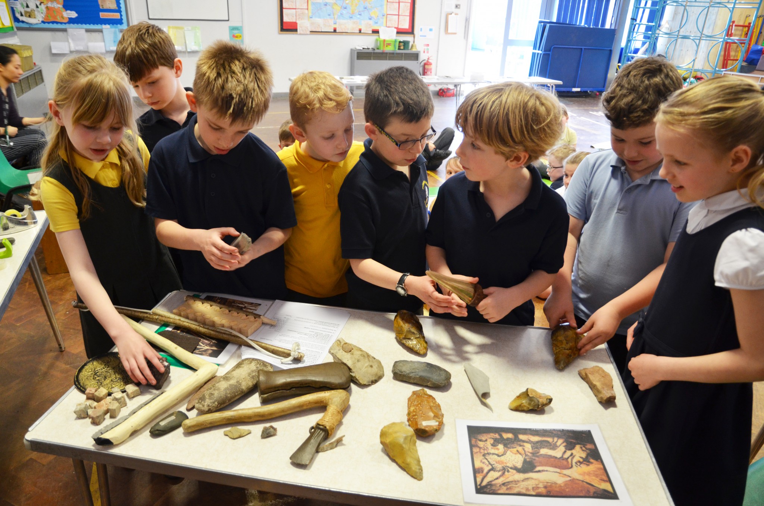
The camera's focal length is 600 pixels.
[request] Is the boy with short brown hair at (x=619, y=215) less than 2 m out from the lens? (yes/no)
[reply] yes
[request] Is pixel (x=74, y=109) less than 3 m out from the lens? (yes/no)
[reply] yes
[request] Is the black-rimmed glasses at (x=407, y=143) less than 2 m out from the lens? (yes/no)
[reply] yes
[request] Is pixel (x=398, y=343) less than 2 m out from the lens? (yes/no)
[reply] yes
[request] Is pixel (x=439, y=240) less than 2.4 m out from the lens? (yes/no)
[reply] yes
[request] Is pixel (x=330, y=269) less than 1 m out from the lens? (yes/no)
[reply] no
